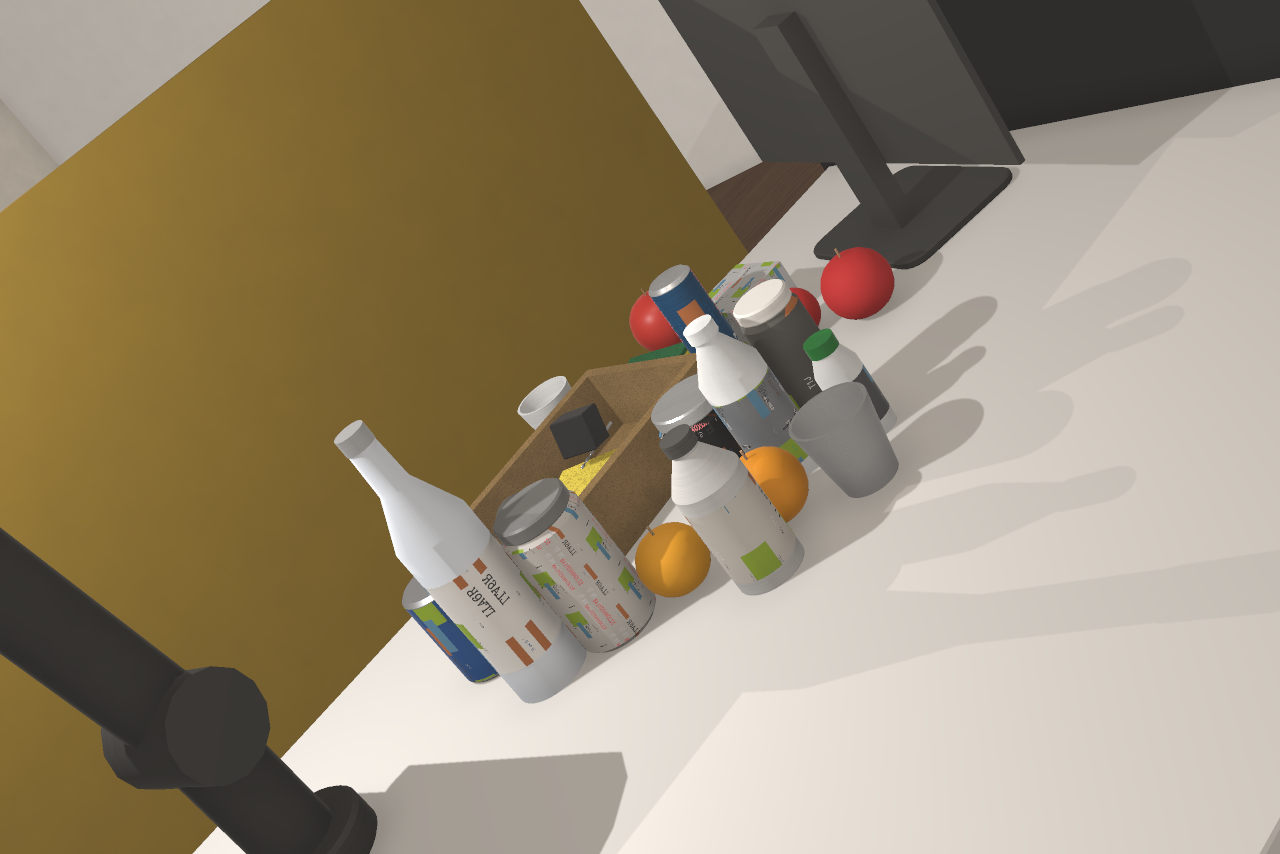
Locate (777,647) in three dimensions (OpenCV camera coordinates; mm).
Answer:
(111, 177, 1217)

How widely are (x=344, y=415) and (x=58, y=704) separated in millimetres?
486

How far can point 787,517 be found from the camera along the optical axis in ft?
4.382

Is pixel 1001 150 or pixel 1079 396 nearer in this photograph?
pixel 1079 396

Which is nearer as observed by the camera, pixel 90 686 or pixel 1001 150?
pixel 90 686

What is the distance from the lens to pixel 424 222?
2.004 metres

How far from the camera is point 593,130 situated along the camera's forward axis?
215.4 cm

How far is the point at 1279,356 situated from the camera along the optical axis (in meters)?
1.132

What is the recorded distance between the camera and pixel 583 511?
1.327 metres

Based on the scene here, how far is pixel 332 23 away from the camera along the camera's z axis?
1.928 m

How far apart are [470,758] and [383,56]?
1.006 metres

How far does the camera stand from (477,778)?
1327 millimetres

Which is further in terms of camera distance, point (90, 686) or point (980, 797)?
point (90, 686)

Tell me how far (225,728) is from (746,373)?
0.543 metres

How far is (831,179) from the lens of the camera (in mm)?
1968

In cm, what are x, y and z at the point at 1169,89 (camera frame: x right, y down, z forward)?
(54.8, -35.0, 156.6)

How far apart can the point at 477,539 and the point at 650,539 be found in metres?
0.154
